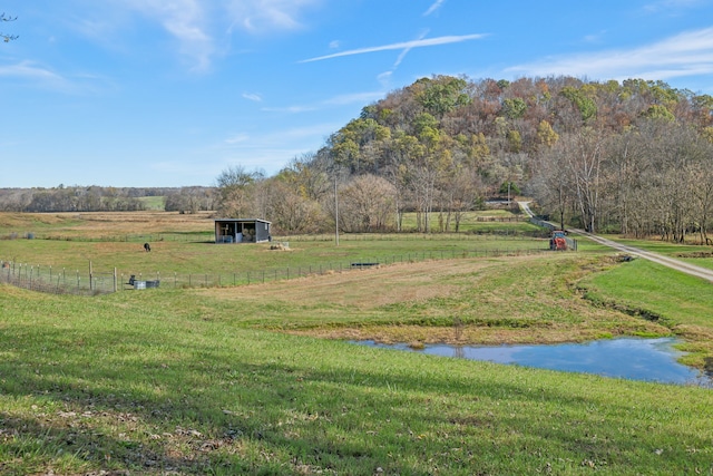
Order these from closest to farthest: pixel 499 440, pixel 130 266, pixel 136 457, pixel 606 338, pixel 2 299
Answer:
pixel 136 457
pixel 499 440
pixel 2 299
pixel 606 338
pixel 130 266

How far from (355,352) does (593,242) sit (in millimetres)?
62538

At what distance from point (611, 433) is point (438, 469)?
3.27m

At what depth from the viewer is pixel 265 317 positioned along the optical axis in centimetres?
2945

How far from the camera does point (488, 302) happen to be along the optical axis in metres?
33.6

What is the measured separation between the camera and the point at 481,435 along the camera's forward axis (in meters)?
7.53

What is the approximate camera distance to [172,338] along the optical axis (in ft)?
49.4

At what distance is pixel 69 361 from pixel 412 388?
6519mm

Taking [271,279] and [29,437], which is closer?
[29,437]

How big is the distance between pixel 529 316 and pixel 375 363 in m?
18.4

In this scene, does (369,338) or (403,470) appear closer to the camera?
(403,470)

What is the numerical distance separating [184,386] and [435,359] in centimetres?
875

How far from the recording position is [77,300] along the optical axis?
79.4ft

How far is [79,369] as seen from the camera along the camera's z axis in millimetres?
10000

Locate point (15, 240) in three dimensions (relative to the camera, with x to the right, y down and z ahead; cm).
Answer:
(-4864, 32, 7975)

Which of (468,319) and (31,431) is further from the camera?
(468,319)

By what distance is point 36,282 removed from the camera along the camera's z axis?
3641 cm

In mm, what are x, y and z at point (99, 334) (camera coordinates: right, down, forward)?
(-6454, 2436, 14070)

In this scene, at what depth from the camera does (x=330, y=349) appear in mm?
16297

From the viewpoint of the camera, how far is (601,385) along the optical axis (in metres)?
13.1

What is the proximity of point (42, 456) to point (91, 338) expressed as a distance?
8604 millimetres

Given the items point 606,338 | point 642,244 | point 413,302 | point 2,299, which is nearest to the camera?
point 2,299

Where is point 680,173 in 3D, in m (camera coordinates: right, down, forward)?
(40.07, -8.00, 69.31)
